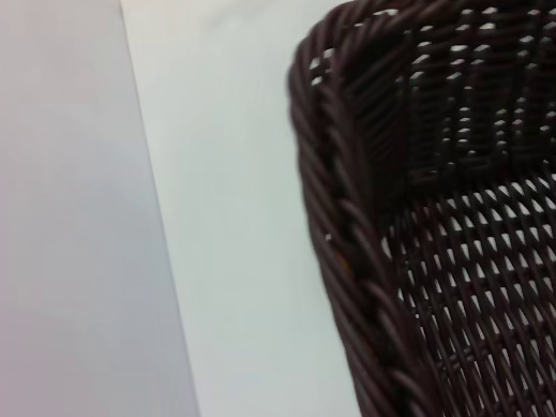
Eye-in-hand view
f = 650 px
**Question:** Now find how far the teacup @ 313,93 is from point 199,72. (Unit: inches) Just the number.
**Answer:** Not visible

**Question:** Point to the basket.
**Answer:** 453,234

**Question:** Where in the image can you see the table?
**Answer:** 228,181

